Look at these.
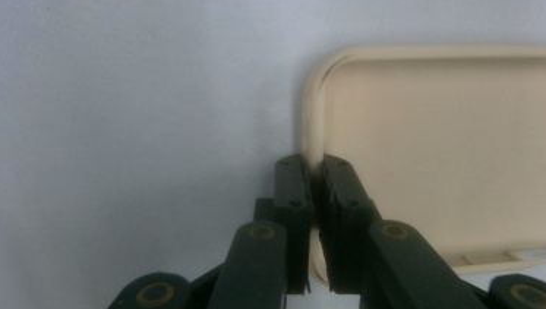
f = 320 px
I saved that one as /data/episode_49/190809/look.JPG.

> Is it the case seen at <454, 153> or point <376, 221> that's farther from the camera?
the case seen at <454, 153>
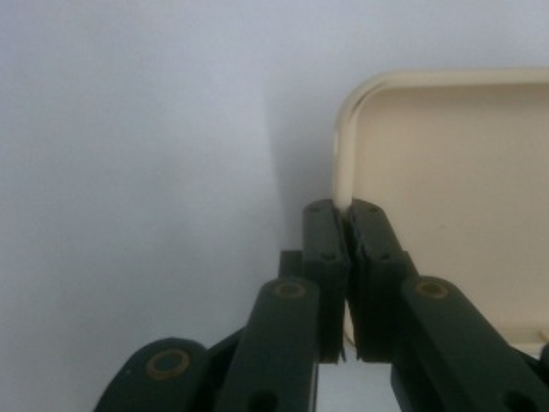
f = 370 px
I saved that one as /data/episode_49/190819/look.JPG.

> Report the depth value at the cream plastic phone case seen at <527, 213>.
9 centimeters
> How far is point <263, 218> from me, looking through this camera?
13 centimeters
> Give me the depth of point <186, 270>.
13 centimeters
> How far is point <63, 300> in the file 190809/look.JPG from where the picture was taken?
11 centimeters
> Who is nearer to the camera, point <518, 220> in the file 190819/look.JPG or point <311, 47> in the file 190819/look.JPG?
point <518, 220> in the file 190819/look.JPG
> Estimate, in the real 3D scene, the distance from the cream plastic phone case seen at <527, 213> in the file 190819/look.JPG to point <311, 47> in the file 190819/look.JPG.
9 centimeters
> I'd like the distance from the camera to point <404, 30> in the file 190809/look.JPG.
11 centimeters
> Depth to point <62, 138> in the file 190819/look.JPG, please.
12 centimeters
